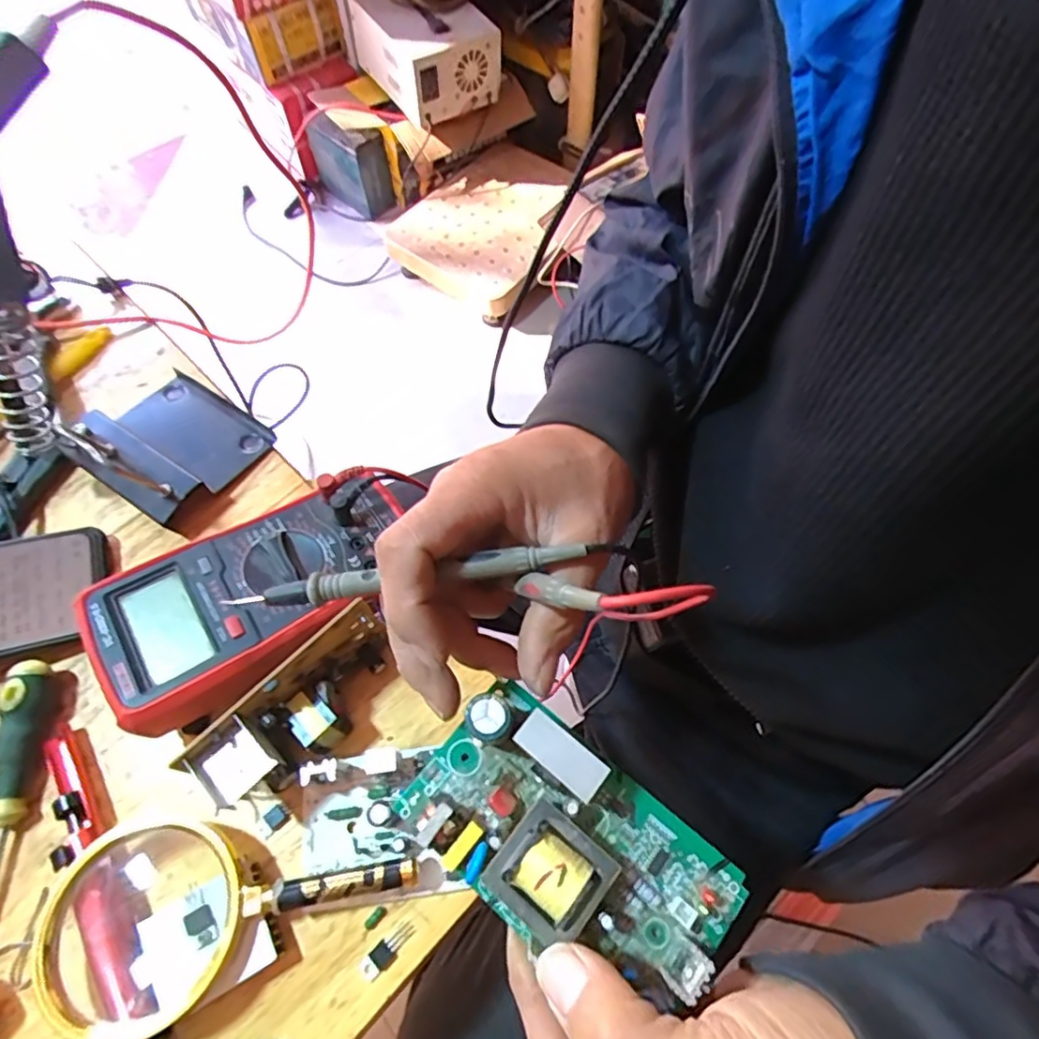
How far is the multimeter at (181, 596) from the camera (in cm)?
35.3
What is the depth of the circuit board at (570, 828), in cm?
22.3
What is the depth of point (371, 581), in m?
0.23
